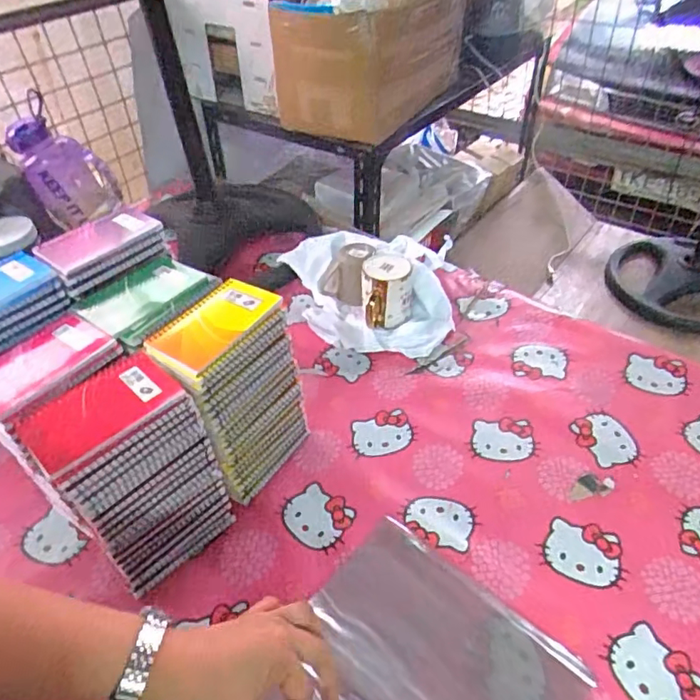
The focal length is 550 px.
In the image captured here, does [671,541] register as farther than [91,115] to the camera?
No

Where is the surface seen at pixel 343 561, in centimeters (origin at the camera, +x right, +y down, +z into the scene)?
(-0.8, 23.7, 61.1)

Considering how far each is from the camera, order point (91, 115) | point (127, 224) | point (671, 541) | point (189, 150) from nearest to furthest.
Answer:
point (671, 541) < point (127, 224) < point (189, 150) < point (91, 115)

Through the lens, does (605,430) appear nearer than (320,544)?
No

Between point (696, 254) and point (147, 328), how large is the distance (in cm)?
135.7

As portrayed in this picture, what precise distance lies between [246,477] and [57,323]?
0.909 feet

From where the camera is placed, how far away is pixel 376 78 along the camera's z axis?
38.41 inches

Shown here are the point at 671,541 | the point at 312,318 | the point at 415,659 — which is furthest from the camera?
the point at 312,318

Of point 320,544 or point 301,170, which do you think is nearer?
point 320,544

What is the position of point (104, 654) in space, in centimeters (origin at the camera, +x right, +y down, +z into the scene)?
(-15.7, 19.4, 34.8)

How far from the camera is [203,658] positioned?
0.36m

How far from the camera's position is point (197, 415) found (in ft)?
1.76

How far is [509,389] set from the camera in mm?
782

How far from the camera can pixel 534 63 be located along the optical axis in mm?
1592

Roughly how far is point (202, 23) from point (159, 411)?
0.94m

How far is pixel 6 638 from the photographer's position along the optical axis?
1.102 feet

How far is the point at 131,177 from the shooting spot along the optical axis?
1.26 metres

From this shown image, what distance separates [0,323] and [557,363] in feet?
2.36

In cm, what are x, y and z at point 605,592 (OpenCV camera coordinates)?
(26.6, 25.3, 56.9)

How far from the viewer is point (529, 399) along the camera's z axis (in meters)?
0.76

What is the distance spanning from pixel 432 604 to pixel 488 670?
79 millimetres

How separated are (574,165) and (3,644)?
1.84 meters

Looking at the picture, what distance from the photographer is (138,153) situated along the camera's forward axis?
1248 mm
